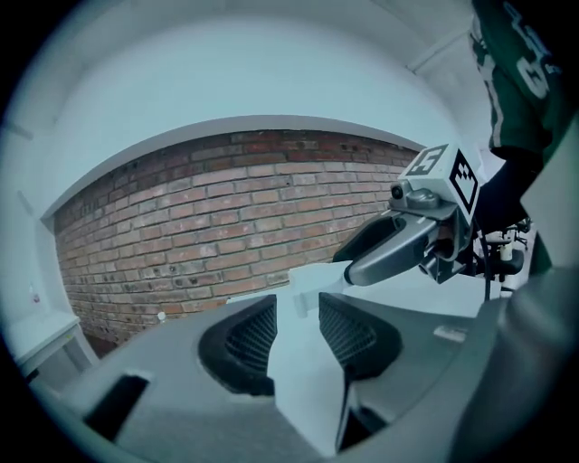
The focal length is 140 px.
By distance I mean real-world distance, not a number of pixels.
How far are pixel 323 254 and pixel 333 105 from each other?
27.20 inches

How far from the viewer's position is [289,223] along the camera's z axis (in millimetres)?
581

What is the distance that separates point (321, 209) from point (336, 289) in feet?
1.741

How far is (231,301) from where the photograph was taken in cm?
48.9

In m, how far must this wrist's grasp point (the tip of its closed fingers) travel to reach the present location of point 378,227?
0.131

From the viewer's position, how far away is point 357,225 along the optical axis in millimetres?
668

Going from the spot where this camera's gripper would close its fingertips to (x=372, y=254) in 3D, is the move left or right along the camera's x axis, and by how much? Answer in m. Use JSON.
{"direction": "right", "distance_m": 0.066}

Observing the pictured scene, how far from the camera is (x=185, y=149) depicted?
0.457 metres

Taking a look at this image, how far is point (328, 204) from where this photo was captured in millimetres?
625

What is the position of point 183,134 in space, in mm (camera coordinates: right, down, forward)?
(-419, -364, 372)

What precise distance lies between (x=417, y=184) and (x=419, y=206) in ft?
0.111

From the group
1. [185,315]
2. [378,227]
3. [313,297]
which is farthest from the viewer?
[185,315]

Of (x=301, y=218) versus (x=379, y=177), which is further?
(x=379, y=177)

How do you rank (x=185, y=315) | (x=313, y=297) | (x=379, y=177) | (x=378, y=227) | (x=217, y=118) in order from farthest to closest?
(x=379, y=177) → (x=185, y=315) → (x=217, y=118) → (x=378, y=227) → (x=313, y=297)

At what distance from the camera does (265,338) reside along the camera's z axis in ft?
0.304

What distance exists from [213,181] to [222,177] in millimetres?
41

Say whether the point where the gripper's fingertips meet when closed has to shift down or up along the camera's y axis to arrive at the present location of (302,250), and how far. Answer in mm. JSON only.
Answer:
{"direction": "down", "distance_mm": 37}

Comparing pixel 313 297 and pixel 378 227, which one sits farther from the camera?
pixel 378 227

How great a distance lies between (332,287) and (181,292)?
66.6cm

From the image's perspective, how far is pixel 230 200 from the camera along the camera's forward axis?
0.519 m

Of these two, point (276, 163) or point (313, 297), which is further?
point (276, 163)

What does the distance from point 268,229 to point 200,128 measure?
0.482 metres

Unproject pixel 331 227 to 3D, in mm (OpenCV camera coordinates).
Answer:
(180, -10, 630)

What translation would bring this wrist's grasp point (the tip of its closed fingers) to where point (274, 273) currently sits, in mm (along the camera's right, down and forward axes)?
(-88, 135, 456)

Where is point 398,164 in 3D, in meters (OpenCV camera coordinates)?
(0.735, -0.459, 0.762)

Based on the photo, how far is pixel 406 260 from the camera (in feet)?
0.333

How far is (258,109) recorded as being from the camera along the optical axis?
39.7cm
